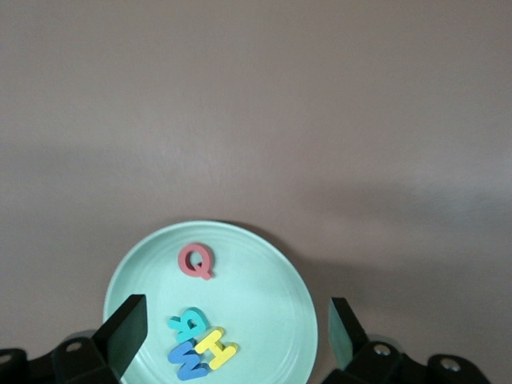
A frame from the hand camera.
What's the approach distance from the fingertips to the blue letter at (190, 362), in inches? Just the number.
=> 5.0
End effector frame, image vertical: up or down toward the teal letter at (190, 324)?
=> down
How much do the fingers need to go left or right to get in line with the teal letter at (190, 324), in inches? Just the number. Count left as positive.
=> +2.2
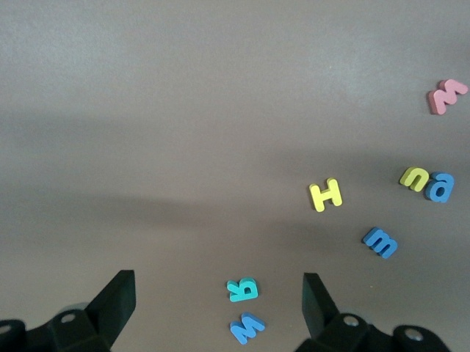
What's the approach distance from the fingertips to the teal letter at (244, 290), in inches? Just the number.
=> 6.8
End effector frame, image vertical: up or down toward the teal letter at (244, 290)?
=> down
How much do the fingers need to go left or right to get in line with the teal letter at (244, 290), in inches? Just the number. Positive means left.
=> -0.7
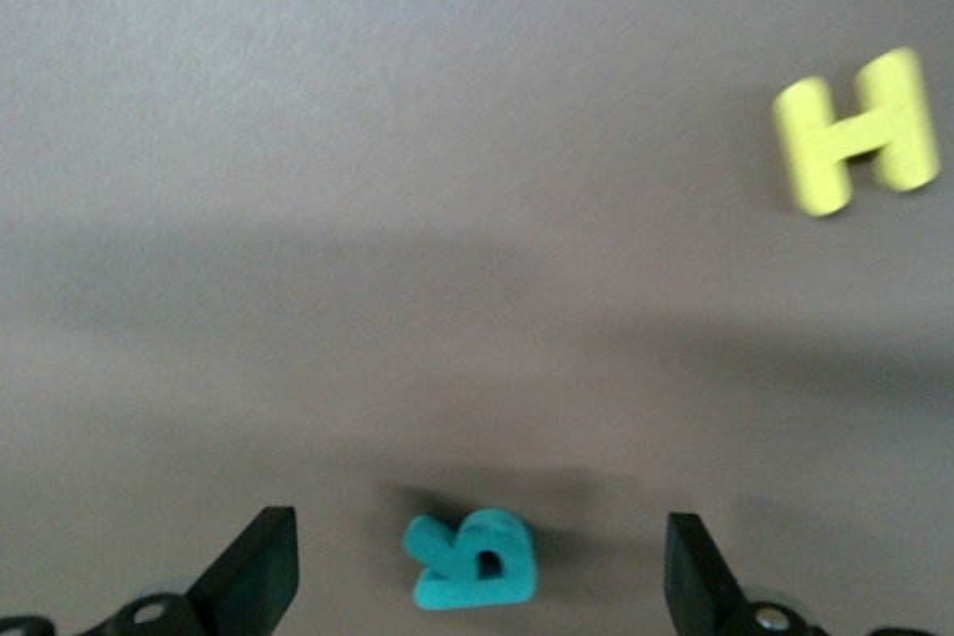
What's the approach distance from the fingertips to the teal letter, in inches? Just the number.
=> 0.3
